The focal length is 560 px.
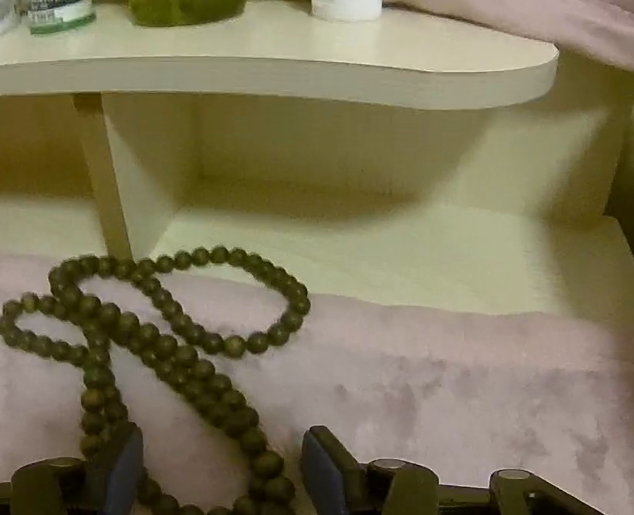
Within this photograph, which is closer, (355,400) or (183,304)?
(355,400)

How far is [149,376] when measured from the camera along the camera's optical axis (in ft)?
0.62

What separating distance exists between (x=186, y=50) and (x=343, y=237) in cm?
12.1

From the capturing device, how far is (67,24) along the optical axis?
21.3 cm

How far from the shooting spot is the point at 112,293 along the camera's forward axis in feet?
0.73

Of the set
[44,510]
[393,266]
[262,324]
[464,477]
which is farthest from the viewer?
[393,266]

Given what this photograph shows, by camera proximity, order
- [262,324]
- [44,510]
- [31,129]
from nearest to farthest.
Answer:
[44,510] < [262,324] < [31,129]

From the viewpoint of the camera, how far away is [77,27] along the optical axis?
0.22m

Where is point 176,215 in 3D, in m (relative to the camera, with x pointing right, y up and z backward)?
(-0.069, 0.021, -0.277)

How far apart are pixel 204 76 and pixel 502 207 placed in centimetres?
18.0

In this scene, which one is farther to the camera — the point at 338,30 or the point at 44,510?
the point at 338,30

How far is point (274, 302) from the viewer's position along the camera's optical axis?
223 mm

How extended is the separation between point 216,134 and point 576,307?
197 millimetres

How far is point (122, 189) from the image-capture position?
0.723ft

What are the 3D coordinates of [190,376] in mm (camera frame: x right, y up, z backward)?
(-42, -40, -185)

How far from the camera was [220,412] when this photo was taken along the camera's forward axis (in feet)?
0.57

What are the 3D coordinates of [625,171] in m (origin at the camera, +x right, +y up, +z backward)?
(0.170, 0.049, -0.277)

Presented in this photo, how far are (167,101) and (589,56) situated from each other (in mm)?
190

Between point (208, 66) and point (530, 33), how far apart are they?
13.0cm

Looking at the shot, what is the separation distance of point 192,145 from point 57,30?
98 millimetres

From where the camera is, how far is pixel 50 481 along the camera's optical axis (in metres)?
0.08

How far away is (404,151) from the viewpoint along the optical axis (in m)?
0.28

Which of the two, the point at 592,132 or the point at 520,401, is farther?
the point at 592,132
